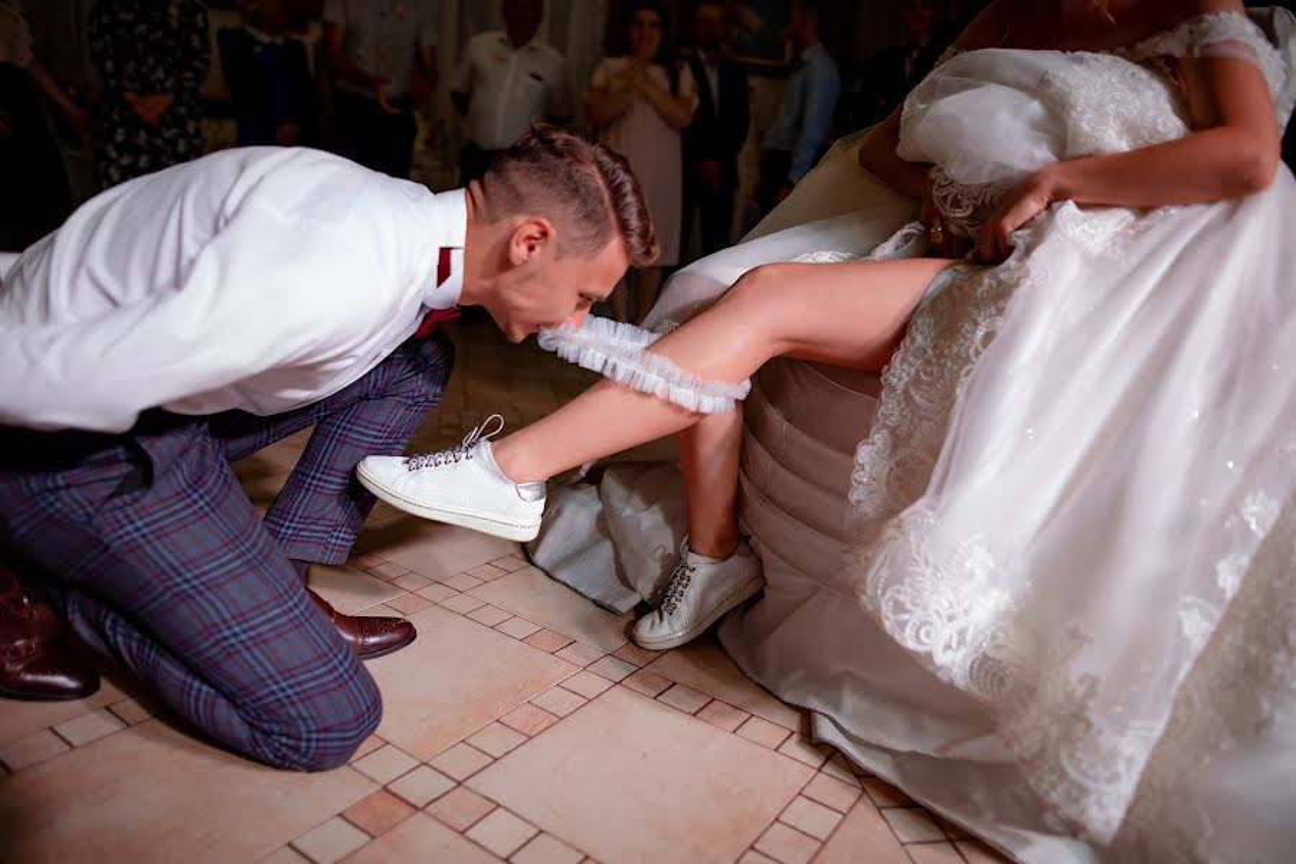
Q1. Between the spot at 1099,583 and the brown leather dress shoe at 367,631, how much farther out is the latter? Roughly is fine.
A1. Approximately 0.4 m

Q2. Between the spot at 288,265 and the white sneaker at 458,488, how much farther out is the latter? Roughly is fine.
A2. Approximately 0.3 m

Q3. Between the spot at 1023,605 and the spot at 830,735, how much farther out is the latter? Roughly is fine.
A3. Approximately 0.2 m

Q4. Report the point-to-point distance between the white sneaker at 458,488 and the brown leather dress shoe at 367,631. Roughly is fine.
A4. Approximately 0.3 m

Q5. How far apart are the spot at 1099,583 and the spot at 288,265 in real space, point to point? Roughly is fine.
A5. Approximately 0.9 m

